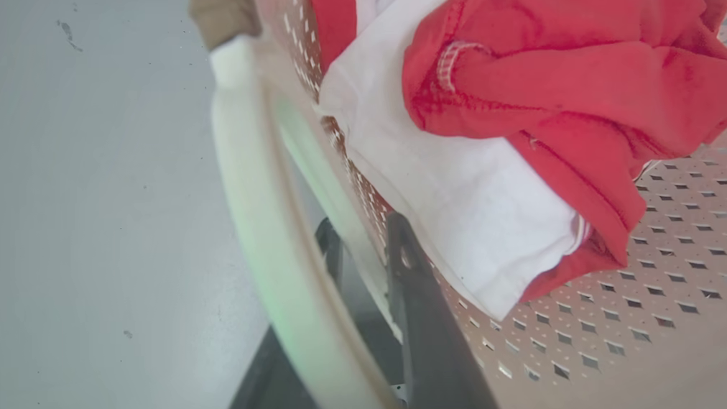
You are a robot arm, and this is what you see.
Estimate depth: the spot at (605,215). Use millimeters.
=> 162 millimeters
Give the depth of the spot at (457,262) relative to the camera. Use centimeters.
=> 17.4 centimeters
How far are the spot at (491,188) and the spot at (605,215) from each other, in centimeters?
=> 5.5 centimeters
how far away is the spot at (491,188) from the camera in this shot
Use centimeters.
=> 16.5 centimeters
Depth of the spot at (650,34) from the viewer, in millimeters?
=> 155 millimeters
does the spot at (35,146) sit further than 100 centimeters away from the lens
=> no
